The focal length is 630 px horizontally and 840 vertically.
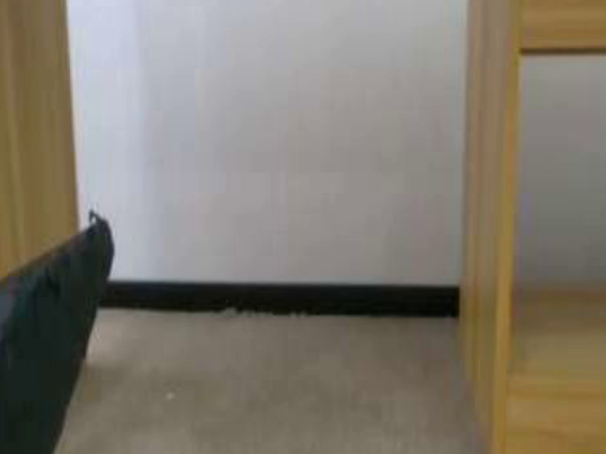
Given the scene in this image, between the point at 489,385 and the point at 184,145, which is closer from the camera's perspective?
the point at 489,385

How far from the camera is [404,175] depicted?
122.4cm

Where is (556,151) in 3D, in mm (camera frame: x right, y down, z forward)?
(486, -109, 1182)

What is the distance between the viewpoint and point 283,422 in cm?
87.9

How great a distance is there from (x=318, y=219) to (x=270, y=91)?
0.213 m

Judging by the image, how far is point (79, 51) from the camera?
1286 mm

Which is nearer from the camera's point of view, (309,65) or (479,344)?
(479,344)

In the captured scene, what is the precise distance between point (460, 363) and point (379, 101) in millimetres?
414

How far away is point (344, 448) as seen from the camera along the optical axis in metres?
0.811

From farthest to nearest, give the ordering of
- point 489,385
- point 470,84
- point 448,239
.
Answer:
point 448,239 → point 470,84 → point 489,385

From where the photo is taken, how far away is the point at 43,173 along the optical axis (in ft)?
3.058

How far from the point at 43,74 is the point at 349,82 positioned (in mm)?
557

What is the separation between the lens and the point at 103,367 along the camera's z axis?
3.469 feet

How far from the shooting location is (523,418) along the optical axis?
757 mm

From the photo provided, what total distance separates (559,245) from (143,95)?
85.8cm

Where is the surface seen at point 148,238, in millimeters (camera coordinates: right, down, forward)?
(-318, 18, 1303)

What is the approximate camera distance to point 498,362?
0.751 metres

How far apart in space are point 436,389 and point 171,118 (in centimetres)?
67.0

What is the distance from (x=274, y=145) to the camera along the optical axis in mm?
1252

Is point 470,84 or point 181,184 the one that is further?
point 181,184

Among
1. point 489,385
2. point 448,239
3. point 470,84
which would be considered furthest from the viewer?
point 448,239

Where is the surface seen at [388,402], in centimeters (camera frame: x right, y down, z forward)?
(12.9, 19.7, 92.4)

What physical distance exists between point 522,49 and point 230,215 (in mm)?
703
